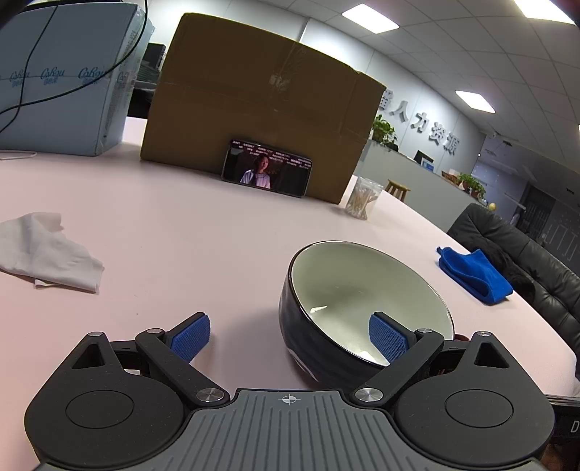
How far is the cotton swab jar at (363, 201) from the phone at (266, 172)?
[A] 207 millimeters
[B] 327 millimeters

[A] 207 millimeters

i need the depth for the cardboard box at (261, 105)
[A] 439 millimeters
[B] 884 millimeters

[A] 439 millimeters

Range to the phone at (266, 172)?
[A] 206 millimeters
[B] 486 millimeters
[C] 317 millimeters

[B] 486 millimeters

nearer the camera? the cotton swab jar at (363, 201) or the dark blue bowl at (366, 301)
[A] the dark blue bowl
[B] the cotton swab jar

[A] the dark blue bowl

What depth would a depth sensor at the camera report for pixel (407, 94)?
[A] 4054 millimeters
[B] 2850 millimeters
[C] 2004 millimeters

[A] 4054 millimeters

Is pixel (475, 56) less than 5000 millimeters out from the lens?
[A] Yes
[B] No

[A] Yes

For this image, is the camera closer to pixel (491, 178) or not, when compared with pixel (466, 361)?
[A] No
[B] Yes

[A] No

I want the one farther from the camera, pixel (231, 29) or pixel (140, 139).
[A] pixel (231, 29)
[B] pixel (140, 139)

[B] pixel (140, 139)

